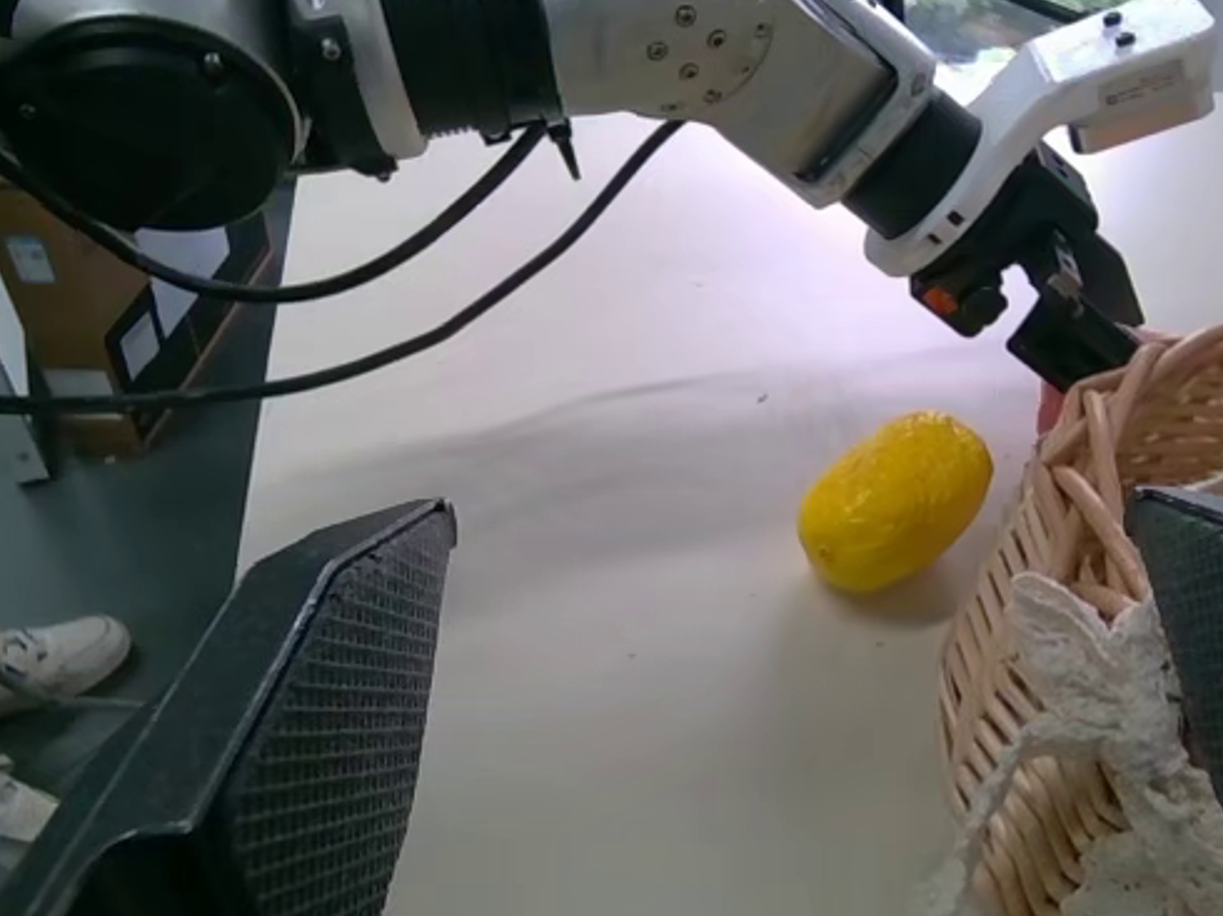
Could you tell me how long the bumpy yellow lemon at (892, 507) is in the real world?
I make the bumpy yellow lemon at (892, 507) about 6.4 centimeters.

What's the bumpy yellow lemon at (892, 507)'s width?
4.2 centimeters

